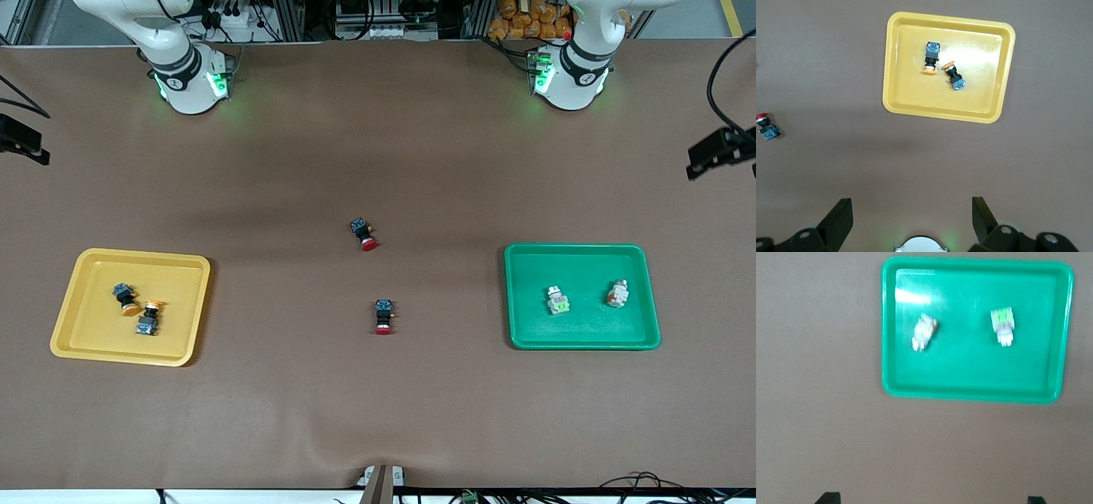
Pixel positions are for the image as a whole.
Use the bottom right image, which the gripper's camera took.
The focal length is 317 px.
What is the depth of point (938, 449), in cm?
65.1
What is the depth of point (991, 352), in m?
0.602
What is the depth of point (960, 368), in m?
0.610
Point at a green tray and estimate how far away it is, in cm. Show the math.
Pixel: (976, 380)
Opposite edges: (881, 326), (1067, 333)
Size in pixels = sqrt((1067 - 881)^2 + (333 - 326)^2) = 186 px
Real size ≈ 33.9 cm
Depth = focal length * real size / size in pixels = 317 * 33.9 / 186 = 57.8 cm
